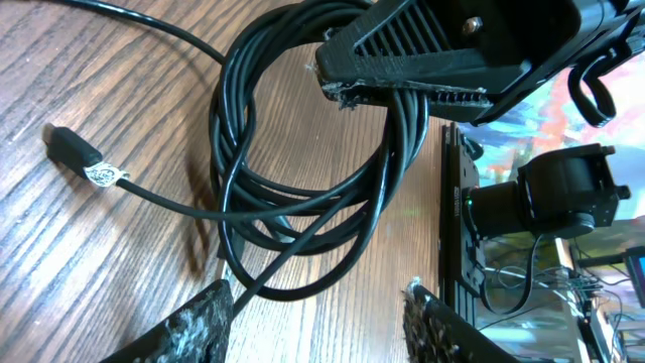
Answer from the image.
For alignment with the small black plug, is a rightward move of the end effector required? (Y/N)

N.

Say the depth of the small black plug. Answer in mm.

It's roughly 130 millimeters from the lens.

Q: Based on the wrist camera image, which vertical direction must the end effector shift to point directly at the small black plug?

Up, in its own frame.

